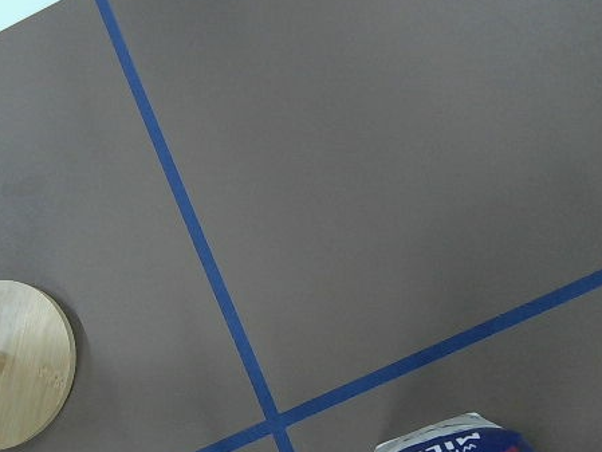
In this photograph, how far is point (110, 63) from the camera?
523 mm

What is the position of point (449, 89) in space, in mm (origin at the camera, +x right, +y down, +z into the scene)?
(111, -102, 479)

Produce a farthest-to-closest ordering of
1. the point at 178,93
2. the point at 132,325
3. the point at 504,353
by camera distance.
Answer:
the point at 178,93, the point at 132,325, the point at 504,353

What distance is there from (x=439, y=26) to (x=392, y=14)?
3.8 cm

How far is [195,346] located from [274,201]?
124mm

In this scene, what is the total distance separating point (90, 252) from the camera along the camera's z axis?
0.485 metres

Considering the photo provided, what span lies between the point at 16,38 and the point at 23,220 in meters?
0.167

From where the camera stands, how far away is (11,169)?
1.680 ft

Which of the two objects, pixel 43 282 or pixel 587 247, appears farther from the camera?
pixel 43 282

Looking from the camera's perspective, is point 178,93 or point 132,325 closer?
point 132,325

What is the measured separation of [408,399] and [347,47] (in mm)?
270

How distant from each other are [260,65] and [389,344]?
0.789 feet

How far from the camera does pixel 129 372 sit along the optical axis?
0.459 m

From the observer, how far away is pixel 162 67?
515mm

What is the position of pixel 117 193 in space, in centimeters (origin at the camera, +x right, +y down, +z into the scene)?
(-14.7, -2.6, 49.4)

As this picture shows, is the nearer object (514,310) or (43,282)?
(514,310)

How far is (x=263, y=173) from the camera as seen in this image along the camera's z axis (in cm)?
48.2

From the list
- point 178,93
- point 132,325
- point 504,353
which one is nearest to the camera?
point 504,353

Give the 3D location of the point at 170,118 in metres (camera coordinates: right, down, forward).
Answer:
(-0.105, -0.087, 0.503)

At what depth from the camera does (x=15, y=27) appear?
545 millimetres

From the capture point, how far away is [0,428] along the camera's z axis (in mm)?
448

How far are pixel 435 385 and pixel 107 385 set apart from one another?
239 millimetres

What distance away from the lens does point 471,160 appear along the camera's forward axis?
46.4 centimetres
